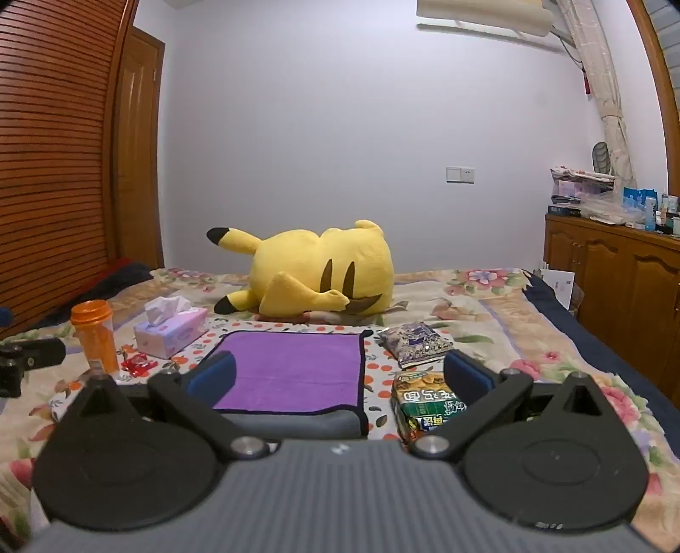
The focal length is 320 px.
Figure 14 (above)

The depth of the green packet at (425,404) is 1.2 ft.
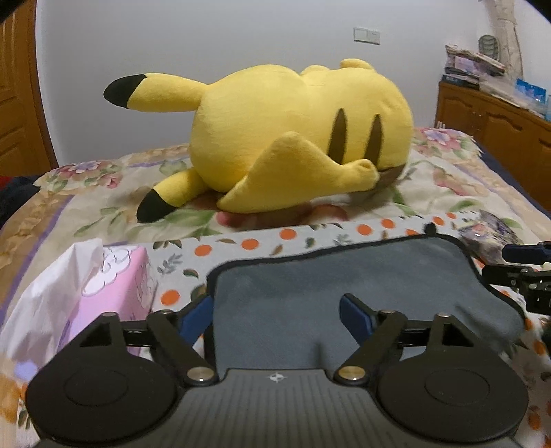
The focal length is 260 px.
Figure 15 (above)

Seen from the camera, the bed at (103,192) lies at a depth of 1.5 ft.
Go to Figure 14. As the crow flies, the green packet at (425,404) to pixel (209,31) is 8.3 ft.
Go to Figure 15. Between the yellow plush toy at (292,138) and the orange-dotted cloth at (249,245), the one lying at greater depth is the orange-dotted cloth.
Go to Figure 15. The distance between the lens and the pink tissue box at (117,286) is 0.6 ft.
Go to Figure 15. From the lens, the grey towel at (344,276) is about 0.8 ft away.
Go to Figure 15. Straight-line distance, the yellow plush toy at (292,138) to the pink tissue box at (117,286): 0.7 ft.
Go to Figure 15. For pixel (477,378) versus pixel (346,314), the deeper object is pixel (346,314).
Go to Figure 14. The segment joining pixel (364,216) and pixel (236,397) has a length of 5.1 ft.
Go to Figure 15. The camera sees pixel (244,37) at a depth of 3.4 ft.
